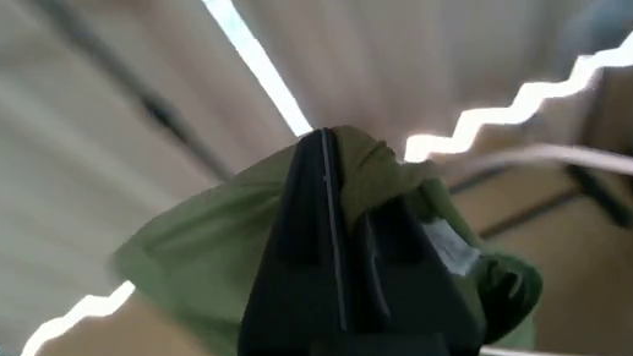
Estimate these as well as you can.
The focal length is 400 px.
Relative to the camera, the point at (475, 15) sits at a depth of 38.2 in.
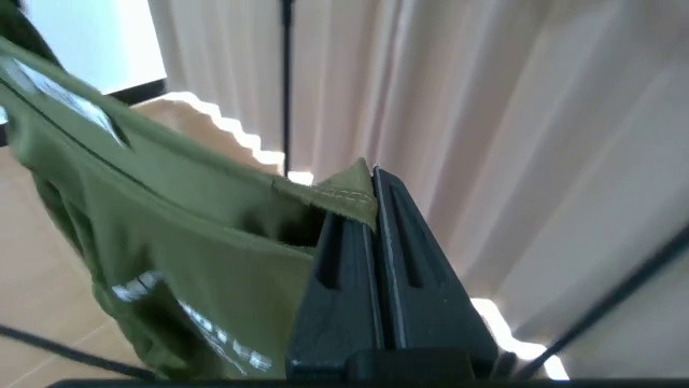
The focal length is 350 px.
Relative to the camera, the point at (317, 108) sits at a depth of 44.8 in.
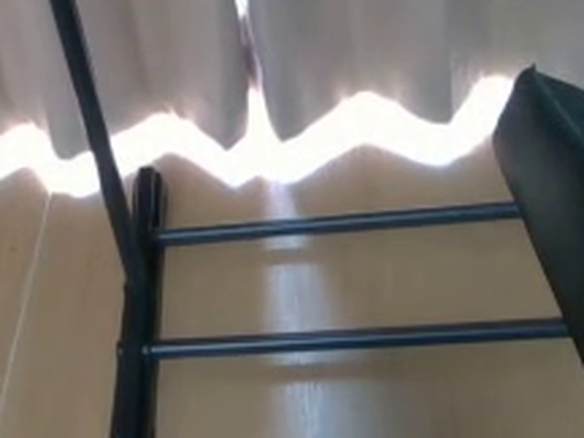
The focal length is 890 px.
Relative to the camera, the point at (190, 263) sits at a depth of 42.3 in.
